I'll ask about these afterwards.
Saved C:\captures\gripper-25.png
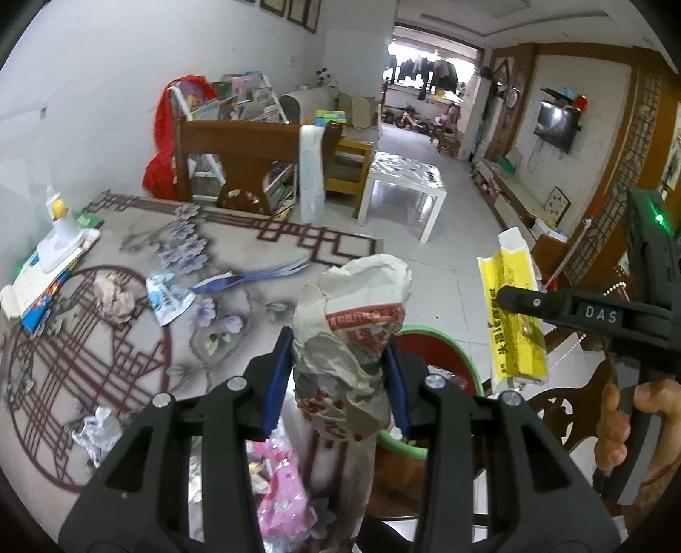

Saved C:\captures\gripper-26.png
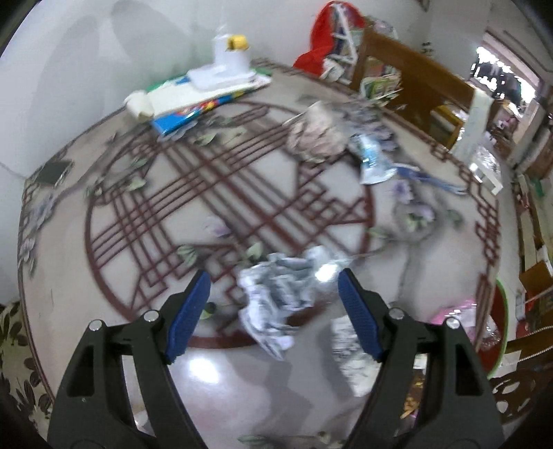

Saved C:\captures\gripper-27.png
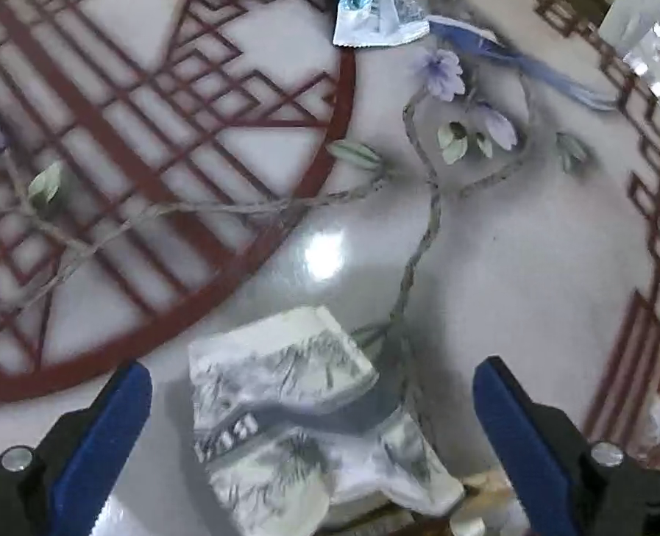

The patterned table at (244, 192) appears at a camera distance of 19.8 cm.
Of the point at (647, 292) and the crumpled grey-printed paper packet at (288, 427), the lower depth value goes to the crumpled grey-printed paper packet at (288, 427).
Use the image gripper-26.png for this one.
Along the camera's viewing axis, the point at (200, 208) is 24.5 cm out.
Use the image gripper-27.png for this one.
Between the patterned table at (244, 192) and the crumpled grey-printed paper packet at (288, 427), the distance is 10.7 cm.
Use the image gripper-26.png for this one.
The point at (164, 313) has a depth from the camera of 7.6 cm.
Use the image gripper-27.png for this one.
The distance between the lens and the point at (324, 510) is 13.8 cm.
